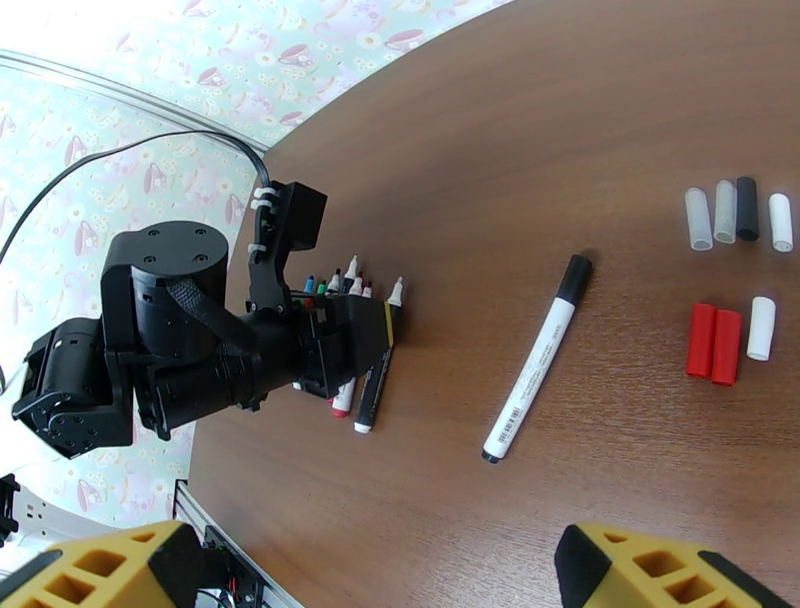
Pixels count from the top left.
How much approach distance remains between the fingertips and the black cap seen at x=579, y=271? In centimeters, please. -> 17.6 cm
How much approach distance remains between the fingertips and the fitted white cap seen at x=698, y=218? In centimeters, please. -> 13.9 cm
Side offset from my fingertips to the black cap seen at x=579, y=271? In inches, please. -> Right 4.6 in
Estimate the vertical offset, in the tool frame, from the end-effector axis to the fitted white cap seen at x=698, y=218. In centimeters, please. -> Up 6.1 cm
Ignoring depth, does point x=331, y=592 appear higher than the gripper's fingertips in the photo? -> No
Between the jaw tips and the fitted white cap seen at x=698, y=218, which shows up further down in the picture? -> The jaw tips
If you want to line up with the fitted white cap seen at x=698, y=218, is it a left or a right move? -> Right
